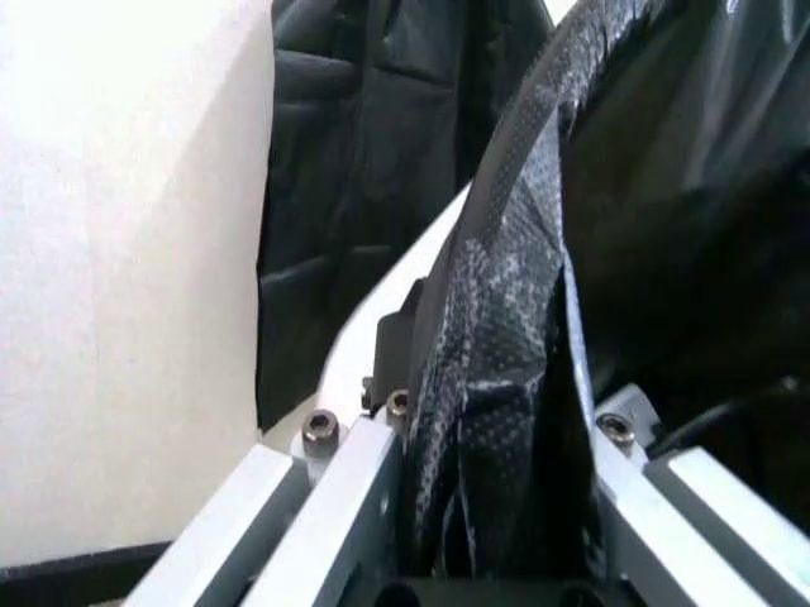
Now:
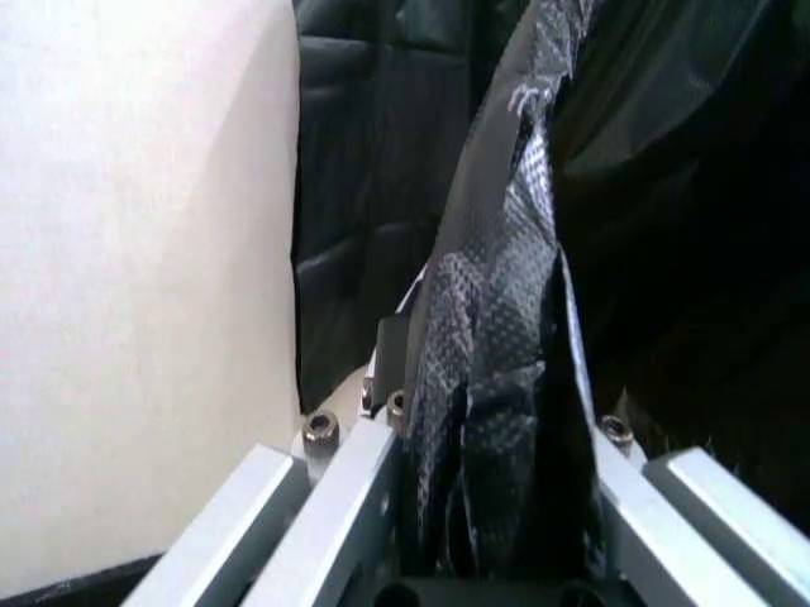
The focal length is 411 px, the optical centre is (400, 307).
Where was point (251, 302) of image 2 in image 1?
[219, 307]
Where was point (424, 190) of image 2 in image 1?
[403, 216]
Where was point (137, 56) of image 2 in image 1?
[114, 46]
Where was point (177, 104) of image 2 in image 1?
[154, 99]
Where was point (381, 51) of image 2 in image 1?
[365, 73]
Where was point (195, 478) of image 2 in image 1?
[150, 478]
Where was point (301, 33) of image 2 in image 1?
[278, 47]
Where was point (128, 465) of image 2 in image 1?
[79, 458]
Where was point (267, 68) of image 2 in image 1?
[250, 75]
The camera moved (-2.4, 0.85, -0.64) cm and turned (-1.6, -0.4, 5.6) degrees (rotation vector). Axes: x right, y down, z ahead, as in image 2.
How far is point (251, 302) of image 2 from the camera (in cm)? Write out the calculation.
Match in image 1: (219, 307)
Lens distortion: small
With the camera's turn undone = (219, 307) rotated by (1.6, 0.4, -5.6) degrees = (223, 313)
Parallax in x = 223 − 251 = -28 px
Pixels from centre = 223 − 400 = -177 px
Depth = (focal length × move right − pixels from centre × move ahead) / parallax = (411 × (-2.4) − (-177) × (-0.64)) / (-28) = (-986.4 − 113.28) / (-28) = -1099.68 / (-28) = 39.3 cm
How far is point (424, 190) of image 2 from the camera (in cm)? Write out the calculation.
Match in image 1: (403, 216)
Lens distortion: small, but non-square pixels can throw off triangulation
Depth by eye ≈ 39.3 cm
